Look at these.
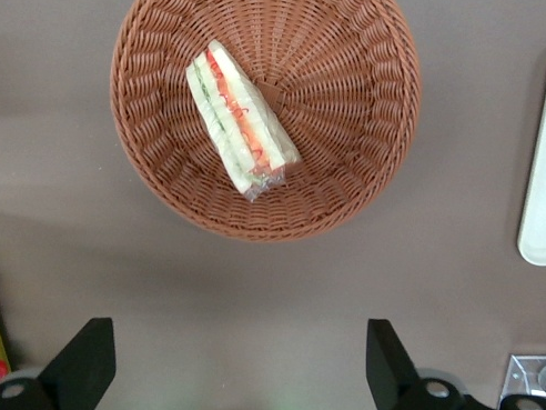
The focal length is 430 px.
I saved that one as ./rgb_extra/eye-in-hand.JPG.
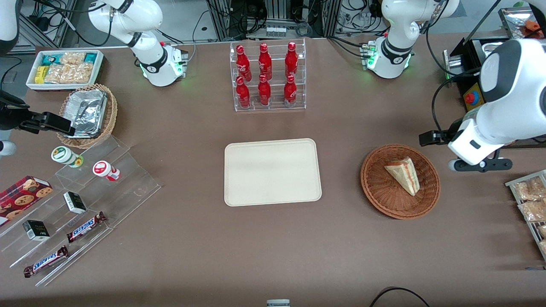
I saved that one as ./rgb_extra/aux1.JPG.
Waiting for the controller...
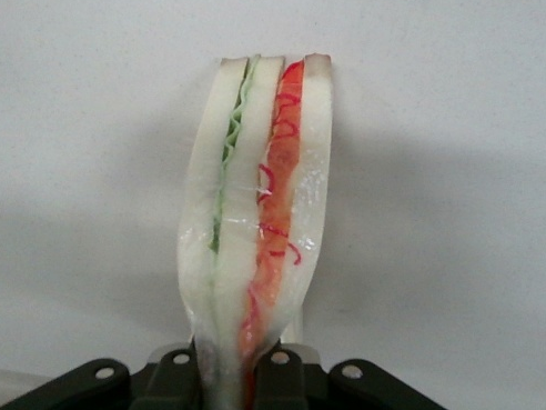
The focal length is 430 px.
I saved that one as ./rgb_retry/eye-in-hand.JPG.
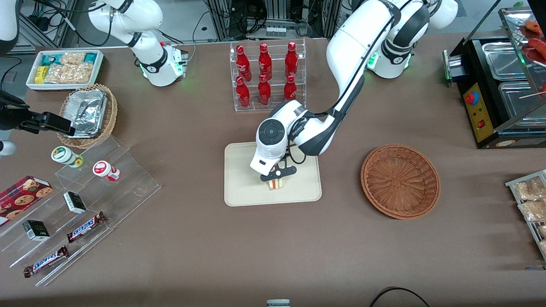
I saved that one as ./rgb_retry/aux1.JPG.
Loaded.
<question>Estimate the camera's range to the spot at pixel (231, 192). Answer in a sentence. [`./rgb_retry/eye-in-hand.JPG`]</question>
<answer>The spot at pixel (231, 192) sits about 13.9cm away.</answer>
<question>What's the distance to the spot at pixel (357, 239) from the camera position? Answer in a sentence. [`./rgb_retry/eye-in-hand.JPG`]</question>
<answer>It's about 21.0cm away.</answer>
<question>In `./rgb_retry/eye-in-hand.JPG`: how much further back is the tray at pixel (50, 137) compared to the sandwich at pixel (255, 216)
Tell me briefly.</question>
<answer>Just about 6.1cm.</answer>
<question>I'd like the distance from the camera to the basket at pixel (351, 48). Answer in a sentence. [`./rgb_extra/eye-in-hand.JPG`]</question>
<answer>It's 41.7cm away.</answer>
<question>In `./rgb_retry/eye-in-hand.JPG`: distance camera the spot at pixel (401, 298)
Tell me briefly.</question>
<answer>Somewhere near 22.0cm.</answer>
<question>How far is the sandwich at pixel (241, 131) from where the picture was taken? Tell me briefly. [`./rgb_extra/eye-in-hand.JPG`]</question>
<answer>Depth: 36.7cm.</answer>
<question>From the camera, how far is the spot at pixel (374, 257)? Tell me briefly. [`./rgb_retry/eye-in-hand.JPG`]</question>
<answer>Maybe 21.3cm.</answer>
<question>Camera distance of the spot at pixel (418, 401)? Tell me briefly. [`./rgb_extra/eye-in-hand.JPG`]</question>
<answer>Roughly 10.1cm.</answer>
